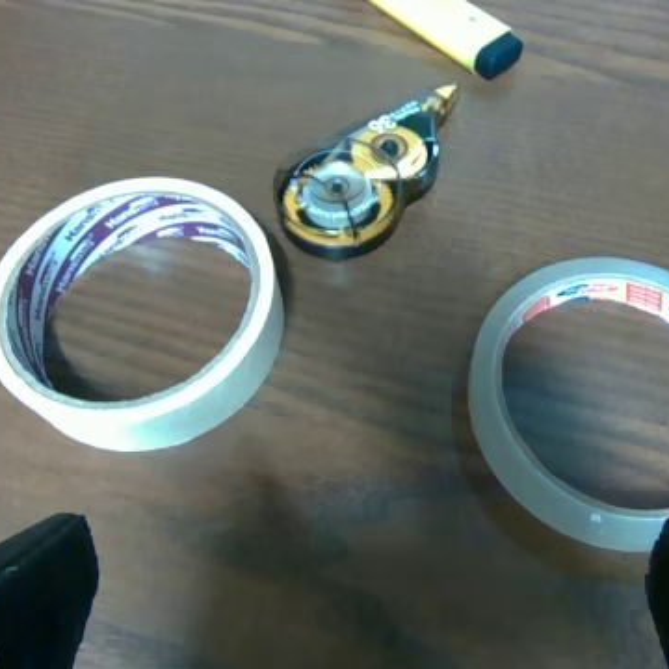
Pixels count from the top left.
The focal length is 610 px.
<question>Sweeping a sheet leftward across the whole view, which ends up covered first: the yellow highlighter at (463, 38) or the white tape roll at (153, 207)? Answer in JSON.</question>
<answer>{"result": "the yellow highlighter"}</answer>
<question>Of the black-and-gold correction-tape dispenser at (348, 184) or the yellow highlighter at (463, 38), which one would someone be wrong to call the one on the left in this photo? Answer in JSON.</question>
<answer>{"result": "the yellow highlighter"}</answer>
<question>If the image were flipped top-to-bottom, would the black-and-gold correction-tape dispenser at (348, 184) lie to the right or left of the white tape roll at (153, 207)? Answer in JSON.</question>
<answer>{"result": "right"}</answer>
